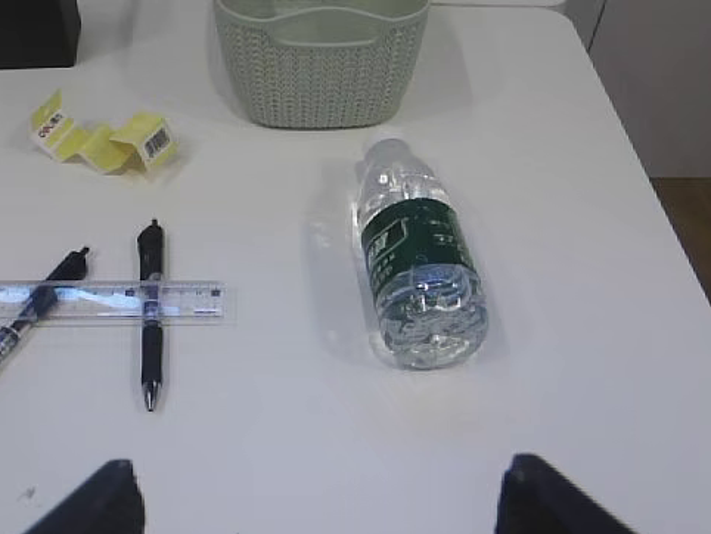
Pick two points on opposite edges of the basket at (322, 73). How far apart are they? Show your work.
Real size ≈ 13.5 cm
Edge pixels: (226, 64), (415, 64)
Size in pixels = 415 - 226 = 189 px
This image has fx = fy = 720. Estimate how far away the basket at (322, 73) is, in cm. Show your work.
Depth = focal length · real size / size in pixels = 720 · 13.5 / 189 = 51.4 cm
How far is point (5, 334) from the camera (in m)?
0.409
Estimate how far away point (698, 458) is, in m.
0.388
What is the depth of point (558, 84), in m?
0.611
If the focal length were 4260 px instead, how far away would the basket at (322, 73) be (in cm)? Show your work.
Depth = focal length · real size / size in pixels = 4260 · 13.5 / 189 = 304.3 cm
